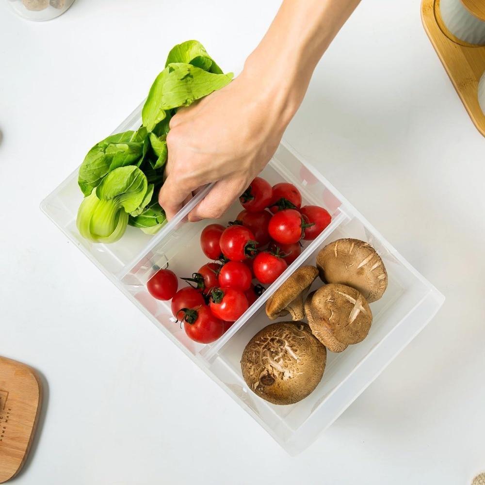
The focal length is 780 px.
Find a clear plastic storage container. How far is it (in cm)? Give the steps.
Location: (227, 350)
Opposite edges: (44, 202), (396, 353)
Size in pixels = √((396 − 44)² + (353 − 202)²) = 383 px
Real size ≈ 29.7 cm
Depth = focal length × real size / size in pixels = 780 × 29.7 / 383 = 60.5 cm
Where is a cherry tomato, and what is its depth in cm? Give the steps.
Location: (202, 324)
Opposite edges: (182, 310), (220, 336)
Size in pixels = √((220 − 182)² + (336 − 310)²) = 46 px
Real size ≈ 3.5 cm
Depth = focal length × real size / size in pixels = 780 × 3.5 / 46 = 59.3 cm
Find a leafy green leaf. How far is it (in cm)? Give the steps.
Location: (179, 89)
Opposite edges: (141, 112), (232, 73)
Size in pixels = √((232 − 141)² + (112 − 73)²) = 99 px
Real size ≈ 6.8 cm
Depth = focal length × real size / size in pixels = 780 × 6.8 / 99 = 53.6 cm
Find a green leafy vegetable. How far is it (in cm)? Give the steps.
Location: (143, 151)
Opposite edges: (90, 239), (202, 46)
Size in pixels = √((202 − 90)² + (239 − 46)²) = 223 px
Real size ≈ 16.1 cm
Depth = focal length × real size / size in pixels = 780 × 16.1 / 223 = 56.3 cm
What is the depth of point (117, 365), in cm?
64.6
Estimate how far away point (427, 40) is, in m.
0.65
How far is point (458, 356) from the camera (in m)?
0.63
